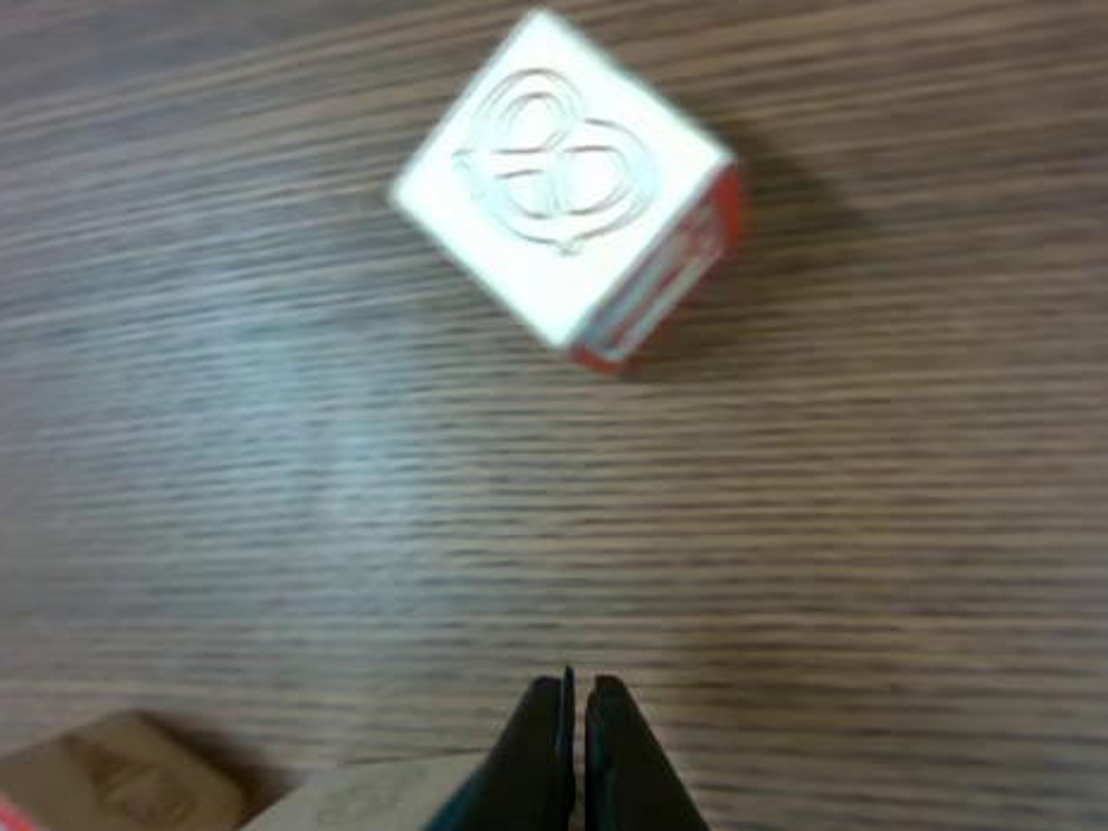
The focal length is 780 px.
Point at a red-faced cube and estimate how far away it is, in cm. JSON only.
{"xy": [567, 187], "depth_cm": 9.0}
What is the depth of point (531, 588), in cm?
12.2
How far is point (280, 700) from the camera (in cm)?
13.2
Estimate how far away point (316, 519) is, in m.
0.131
